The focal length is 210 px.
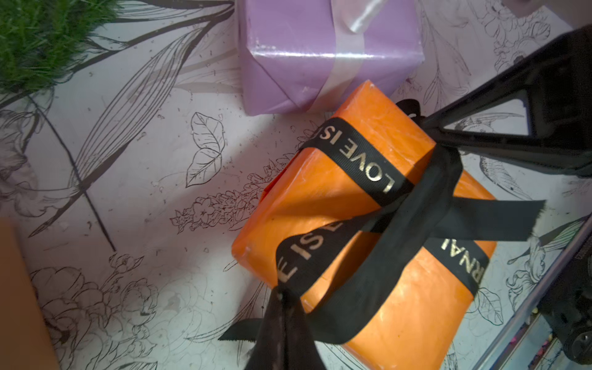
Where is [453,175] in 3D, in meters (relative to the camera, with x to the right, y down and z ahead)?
(0.109, -0.003, 0.135)

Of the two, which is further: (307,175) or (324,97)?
(324,97)

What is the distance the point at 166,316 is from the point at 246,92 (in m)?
0.18

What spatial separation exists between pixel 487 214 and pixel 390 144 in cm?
6.9

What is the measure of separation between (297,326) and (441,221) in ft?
0.36

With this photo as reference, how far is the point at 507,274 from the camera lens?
0.752 feet

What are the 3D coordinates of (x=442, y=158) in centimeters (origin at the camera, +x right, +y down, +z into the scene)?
(10.4, -1.5, 13.7)

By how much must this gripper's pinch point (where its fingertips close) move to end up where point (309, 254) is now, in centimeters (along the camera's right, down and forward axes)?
(1.1, -1.6, 0.8)

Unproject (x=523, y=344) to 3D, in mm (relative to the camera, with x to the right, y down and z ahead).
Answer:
(251, 162, 220)

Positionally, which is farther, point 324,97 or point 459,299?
point 324,97

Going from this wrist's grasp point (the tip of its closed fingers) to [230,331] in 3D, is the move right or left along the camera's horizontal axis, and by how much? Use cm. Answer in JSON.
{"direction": "left", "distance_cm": 4.6}

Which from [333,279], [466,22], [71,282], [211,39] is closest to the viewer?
[333,279]

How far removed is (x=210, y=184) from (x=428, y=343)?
18.7 cm

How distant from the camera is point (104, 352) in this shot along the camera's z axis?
0.516ft

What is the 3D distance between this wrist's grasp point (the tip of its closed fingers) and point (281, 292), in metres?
0.01

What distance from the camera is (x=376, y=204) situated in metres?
0.13

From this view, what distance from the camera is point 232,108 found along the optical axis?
20.2 centimetres

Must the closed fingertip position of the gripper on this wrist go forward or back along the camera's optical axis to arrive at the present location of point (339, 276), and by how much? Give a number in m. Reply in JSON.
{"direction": "forward", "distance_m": 0.021}

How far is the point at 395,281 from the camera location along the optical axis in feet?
0.39

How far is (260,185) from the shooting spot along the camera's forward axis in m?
0.20

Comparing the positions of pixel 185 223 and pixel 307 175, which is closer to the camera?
pixel 307 175

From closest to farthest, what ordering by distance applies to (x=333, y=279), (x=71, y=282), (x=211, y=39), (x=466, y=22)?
(x=333, y=279)
(x=71, y=282)
(x=211, y=39)
(x=466, y=22)

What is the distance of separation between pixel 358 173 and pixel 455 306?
0.10 meters

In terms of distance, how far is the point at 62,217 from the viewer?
165 millimetres

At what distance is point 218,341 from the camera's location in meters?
0.17

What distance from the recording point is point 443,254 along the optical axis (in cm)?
12.9

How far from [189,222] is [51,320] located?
11.4cm
